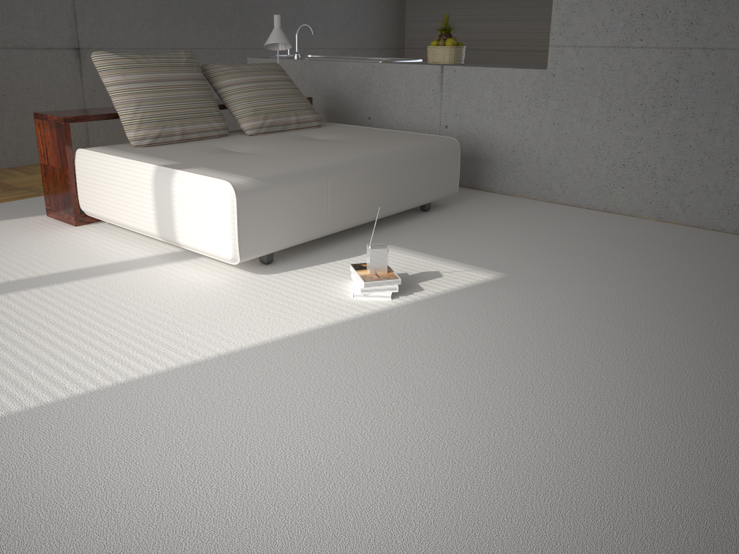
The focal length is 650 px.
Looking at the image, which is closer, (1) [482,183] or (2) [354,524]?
(2) [354,524]

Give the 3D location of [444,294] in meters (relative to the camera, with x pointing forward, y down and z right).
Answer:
(3.22, 0.08, 0.37)

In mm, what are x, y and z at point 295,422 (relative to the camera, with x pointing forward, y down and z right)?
(2163, 473, -242)

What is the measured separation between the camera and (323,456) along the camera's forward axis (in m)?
1.99

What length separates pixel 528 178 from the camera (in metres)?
5.13

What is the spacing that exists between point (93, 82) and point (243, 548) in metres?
6.07

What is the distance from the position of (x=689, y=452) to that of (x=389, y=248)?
7.16 feet

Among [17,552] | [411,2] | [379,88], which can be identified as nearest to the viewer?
[17,552]

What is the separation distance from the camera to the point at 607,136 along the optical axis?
4.64 m

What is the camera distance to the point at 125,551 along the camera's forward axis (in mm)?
1635

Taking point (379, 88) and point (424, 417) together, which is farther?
point (379, 88)

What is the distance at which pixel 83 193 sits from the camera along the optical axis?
412 centimetres

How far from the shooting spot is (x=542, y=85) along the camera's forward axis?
4845 millimetres

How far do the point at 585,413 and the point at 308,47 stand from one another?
7.53m

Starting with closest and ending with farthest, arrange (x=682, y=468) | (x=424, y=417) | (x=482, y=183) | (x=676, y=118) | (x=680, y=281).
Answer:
1. (x=682, y=468)
2. (x=424, y=417)
3. (x=680, y=281)
4. (x=676, y=118)
5. (x=482, y=183)

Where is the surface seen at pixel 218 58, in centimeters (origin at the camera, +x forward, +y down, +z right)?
(759, -262, -181)

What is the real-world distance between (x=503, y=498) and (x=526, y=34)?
8.40 meters

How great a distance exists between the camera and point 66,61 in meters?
6.23

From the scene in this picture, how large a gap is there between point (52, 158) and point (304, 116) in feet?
6.01

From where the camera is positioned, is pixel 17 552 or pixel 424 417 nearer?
pixel 17 552

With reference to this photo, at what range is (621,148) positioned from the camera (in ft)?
15.1

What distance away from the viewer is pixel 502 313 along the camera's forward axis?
118 inches

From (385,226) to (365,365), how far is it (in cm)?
196
